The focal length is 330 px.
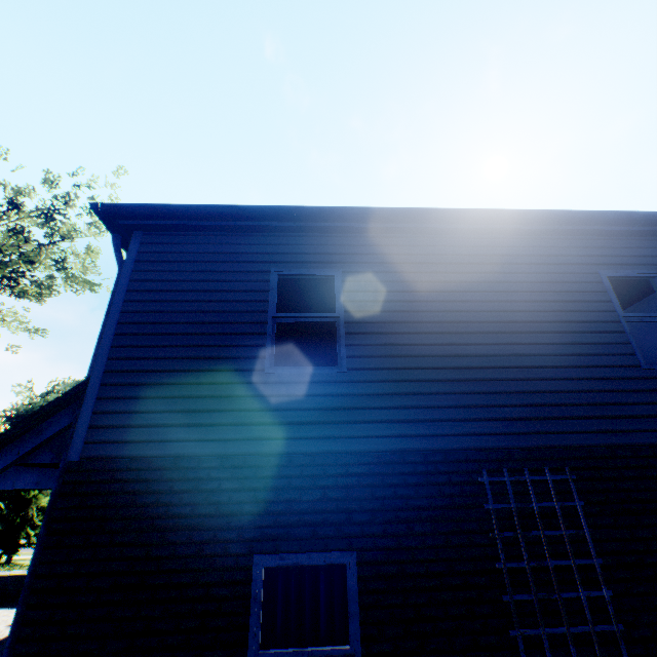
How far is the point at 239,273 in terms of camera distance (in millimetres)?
4766

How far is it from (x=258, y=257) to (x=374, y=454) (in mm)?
3173

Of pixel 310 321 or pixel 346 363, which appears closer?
pixel 346 363

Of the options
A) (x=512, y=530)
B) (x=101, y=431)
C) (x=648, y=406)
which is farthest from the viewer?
(x=648, y=406)

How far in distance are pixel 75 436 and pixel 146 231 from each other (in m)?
3.00

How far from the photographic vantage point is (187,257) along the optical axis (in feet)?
15.9

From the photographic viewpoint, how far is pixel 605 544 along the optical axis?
3.50 metres

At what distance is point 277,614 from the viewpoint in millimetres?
3398

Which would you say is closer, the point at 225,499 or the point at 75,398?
the point at 225,499

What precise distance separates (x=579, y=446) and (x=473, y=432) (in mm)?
1269

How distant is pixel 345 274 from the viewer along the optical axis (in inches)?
191

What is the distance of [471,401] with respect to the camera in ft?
13.5

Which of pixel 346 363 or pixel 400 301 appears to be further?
pixel 400 301

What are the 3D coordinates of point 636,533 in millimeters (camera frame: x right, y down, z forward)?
(3342, 2219, 3559)

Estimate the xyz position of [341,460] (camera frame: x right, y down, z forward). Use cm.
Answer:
(15, 150, 374)

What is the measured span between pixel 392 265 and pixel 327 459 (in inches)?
114

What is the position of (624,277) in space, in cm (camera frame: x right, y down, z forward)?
(460, -79, 510)

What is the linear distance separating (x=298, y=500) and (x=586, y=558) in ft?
10.1

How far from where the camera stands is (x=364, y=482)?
3.65 m

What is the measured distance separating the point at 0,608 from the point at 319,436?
14070 millimetres

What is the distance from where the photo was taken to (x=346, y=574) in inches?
131

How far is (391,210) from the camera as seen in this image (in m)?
4.84

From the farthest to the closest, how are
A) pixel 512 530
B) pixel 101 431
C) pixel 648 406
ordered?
1. pixel 648 406
2. pixel 101 431
3. pixel 512 530
